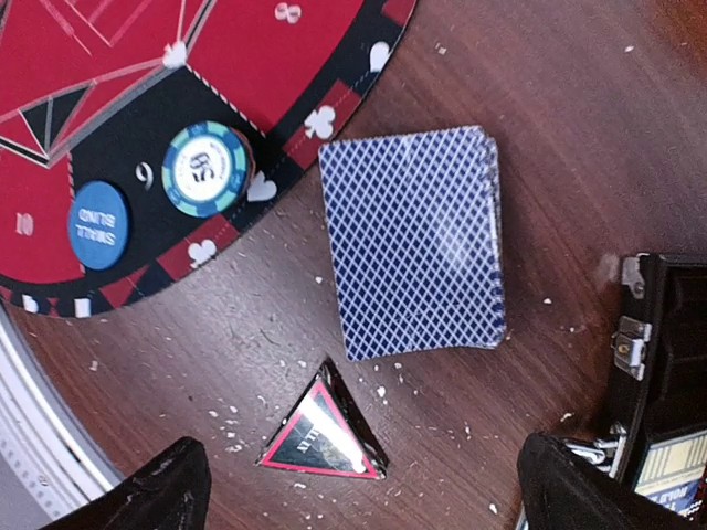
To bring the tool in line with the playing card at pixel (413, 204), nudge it right.
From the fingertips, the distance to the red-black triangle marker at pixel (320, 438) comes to 0.083 meters.
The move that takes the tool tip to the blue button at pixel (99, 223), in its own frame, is 0.143 meters to the left, 0.038 meters up and 0.102 meters forward.
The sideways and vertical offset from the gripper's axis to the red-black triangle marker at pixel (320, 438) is 0.020 meters to the left and 0.058 meters down.
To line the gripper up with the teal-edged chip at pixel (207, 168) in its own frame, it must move 0.066 meters up.
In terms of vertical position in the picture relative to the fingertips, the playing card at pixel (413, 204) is further up.
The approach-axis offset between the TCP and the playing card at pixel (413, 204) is 0.075 meters.
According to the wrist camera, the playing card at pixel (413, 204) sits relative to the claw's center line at 0.051 meters up.
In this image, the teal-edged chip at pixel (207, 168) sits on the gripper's left.
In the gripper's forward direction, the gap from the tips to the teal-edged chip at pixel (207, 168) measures 0.083 meters.
